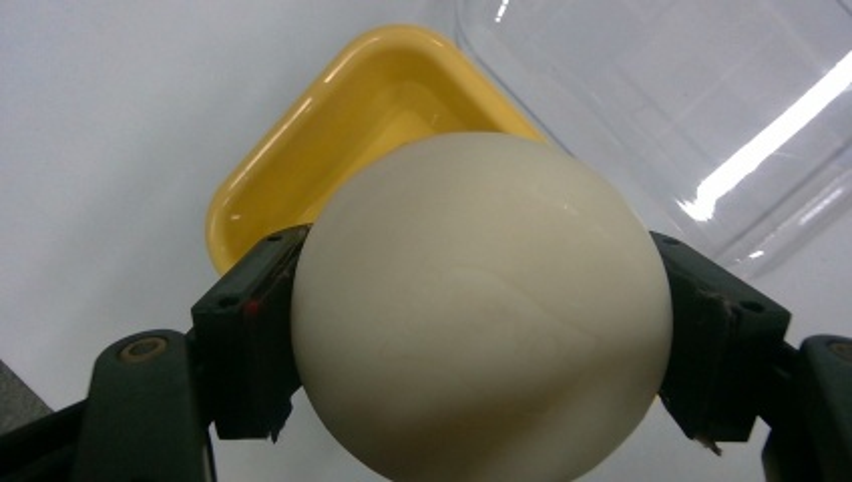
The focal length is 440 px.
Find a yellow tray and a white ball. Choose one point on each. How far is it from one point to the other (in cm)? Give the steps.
Yellow tray: pixel (400, 91), depth ≈ 13.6 cm
White ball: pixel (483, 306), depth ≈ 6.7 cm
Offset in the image plane ≈ 5.9 cm
Depth offset = 13.6 − 6.7 = 6.9 cm
Distance = √(offset in the image plane² + depth offset²) = √(5.9² + 6.9²) = 9.1 cm
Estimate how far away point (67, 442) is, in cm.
6.1
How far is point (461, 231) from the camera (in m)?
0.067
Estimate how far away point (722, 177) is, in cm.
14.6
